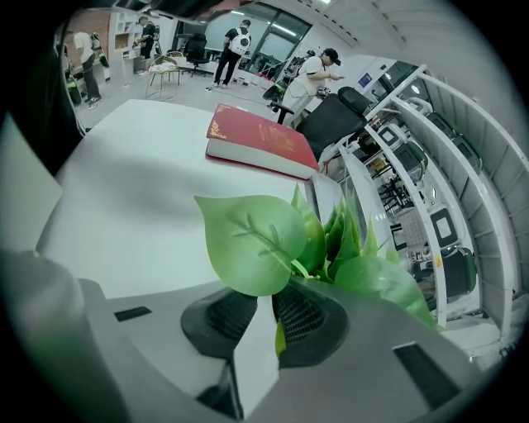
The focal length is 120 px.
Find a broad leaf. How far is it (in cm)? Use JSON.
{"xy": [255, 239], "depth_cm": 7.8}
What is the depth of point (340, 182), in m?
1.818
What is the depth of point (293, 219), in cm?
8.7
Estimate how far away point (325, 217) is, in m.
1.314
